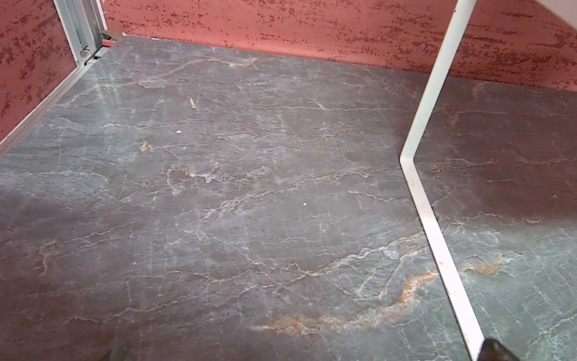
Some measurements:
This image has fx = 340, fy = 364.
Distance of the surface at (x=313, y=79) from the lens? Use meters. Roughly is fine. about 0.38 meters
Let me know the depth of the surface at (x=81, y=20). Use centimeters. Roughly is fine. about 41 centimeters
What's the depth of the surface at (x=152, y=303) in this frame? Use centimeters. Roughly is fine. about 20 centimeters
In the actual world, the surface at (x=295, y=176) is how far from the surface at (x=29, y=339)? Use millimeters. about 185 millimeters
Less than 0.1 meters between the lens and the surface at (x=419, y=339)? no
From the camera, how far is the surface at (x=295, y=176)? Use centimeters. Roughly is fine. about 28 centimeters
